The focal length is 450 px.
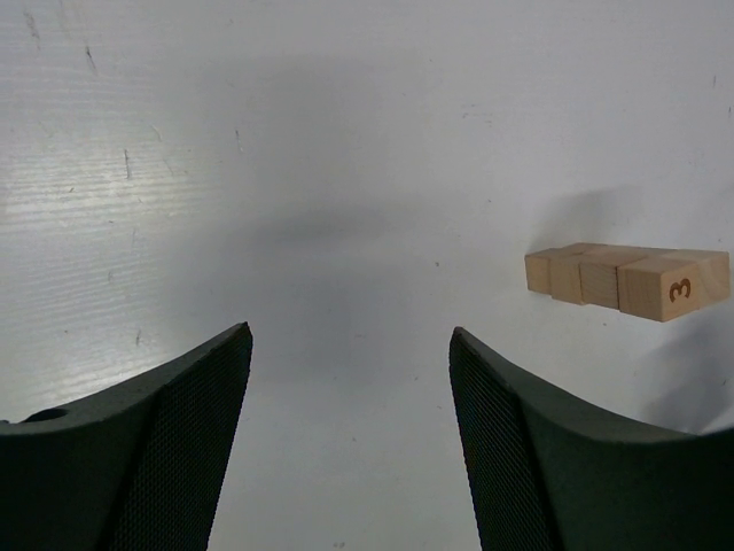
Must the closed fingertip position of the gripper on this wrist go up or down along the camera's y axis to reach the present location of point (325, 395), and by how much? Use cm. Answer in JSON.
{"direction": "down", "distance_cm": 6.5}

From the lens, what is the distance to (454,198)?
0.333 m

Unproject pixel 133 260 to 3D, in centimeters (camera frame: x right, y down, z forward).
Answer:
(-13.7, -1.1, 26.4)

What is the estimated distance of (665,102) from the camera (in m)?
0.395

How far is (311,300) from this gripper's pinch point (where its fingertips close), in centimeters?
15.8

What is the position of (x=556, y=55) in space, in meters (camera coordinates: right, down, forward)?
(0.150, -0.174, 0.348)

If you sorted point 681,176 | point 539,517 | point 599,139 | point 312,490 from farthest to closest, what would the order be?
point 681,176 > point 599,139 > point 312,490 > point 539,517

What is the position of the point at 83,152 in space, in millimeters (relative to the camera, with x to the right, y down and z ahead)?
(-158, -70, 248)

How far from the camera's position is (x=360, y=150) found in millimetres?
303

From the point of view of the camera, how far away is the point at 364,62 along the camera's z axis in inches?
11.68

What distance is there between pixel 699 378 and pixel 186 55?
21.40 inches

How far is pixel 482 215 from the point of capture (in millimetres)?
343

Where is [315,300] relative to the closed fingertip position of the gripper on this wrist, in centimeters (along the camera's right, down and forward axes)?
(-2.8, -0.3, 15.6)

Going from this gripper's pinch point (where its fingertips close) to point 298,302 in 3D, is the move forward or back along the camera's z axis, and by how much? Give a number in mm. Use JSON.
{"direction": "forward", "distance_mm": 152}

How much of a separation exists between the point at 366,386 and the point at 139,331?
0.156 m

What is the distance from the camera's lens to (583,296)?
312mm

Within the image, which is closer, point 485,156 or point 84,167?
point 84,167

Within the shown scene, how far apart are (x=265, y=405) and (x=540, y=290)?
225 millimetres

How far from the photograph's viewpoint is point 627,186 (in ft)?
1.285

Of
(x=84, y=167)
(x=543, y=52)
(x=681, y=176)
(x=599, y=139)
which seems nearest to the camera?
(x=84, y=167)

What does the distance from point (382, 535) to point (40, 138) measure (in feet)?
1.156

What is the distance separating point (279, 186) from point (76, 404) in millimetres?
222

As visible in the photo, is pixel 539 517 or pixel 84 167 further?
pixel 84 167

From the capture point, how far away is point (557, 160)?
1.185 ft

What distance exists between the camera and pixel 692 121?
0.409m

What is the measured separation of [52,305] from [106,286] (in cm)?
3.0
